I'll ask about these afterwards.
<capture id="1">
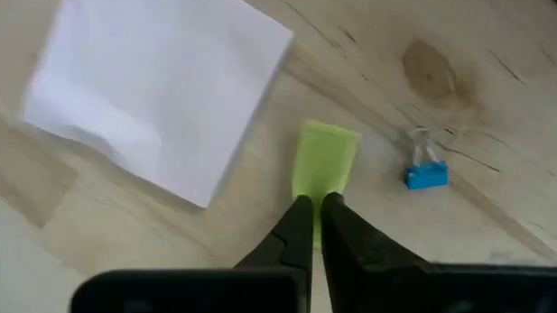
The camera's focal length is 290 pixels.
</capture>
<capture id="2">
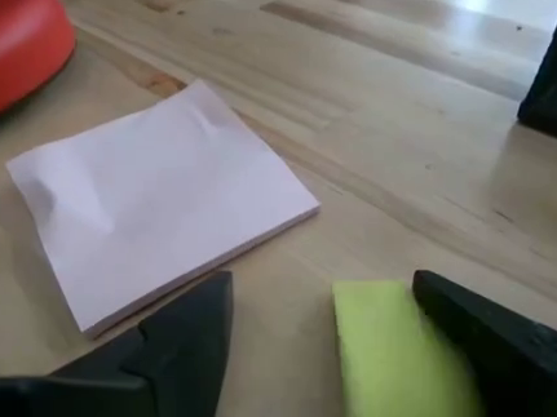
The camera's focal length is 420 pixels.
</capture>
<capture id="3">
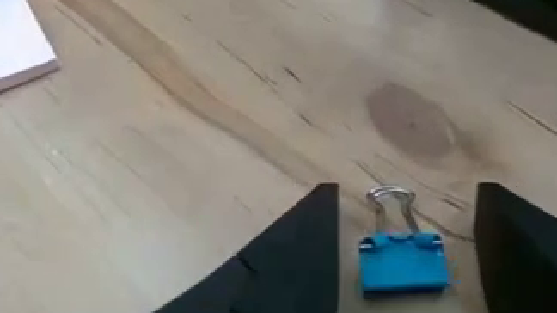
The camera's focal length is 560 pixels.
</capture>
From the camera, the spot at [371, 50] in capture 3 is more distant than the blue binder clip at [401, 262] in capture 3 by 35 mm.
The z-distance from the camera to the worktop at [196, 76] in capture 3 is 132 mm.
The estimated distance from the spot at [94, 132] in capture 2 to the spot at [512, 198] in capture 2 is 143 mm.
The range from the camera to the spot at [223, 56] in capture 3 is 135 mm.
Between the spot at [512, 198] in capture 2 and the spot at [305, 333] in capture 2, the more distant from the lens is the spot at [512, 198] in capture 2.
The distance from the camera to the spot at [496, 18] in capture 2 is 235 mm.
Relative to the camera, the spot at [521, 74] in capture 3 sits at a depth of 122 mm.
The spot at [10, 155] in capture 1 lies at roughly 116 mm from the camera.
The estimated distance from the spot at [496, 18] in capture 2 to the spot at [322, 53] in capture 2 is 111 mm.
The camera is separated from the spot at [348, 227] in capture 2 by 123 mm.
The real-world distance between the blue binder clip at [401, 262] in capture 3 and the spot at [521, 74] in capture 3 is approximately 57 mm.
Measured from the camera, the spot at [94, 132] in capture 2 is 149 mm away.
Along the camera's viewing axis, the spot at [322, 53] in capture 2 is 206 mm out.
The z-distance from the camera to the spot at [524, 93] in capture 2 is 176 mm.
